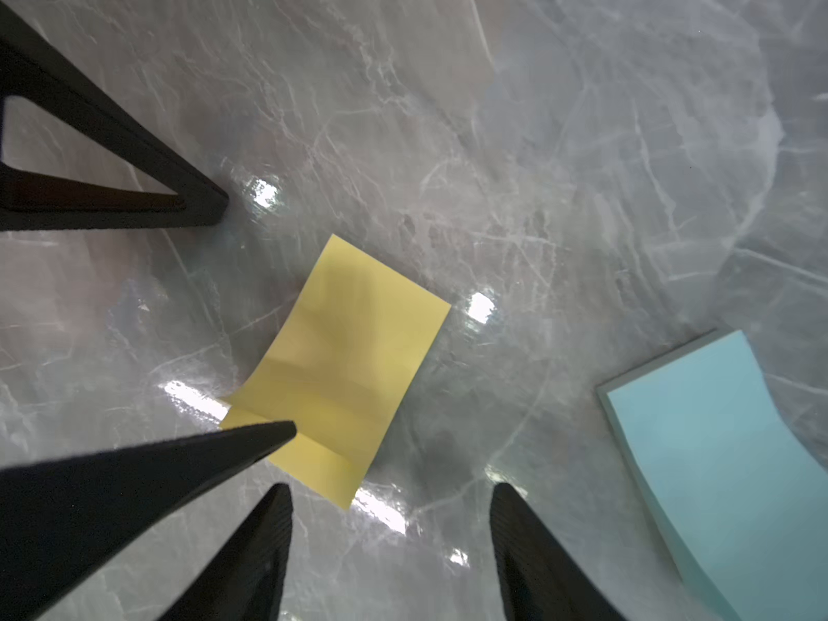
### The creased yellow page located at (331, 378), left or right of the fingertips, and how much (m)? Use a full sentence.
Measured left/right from the fingertips, the creased yellow page located at (331, 378) sits 0.023 m to the left.

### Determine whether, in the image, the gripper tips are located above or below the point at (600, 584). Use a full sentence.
In the image, the gripper tips are above the point at (600, 584).

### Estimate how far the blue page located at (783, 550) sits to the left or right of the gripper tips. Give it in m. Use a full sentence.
The sideways correction needed to align the end effector with the blue page located at (783, 550) is 0.122 m to the right.

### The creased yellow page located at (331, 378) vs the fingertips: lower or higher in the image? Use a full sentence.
In the image, the creased yellow page located at (331, 378) appears higher than the fingertips.

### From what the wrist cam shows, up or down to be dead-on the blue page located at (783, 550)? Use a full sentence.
To aim directly at the blue page located at (783, 550), the end effector must shift, in its own camera frame, down.

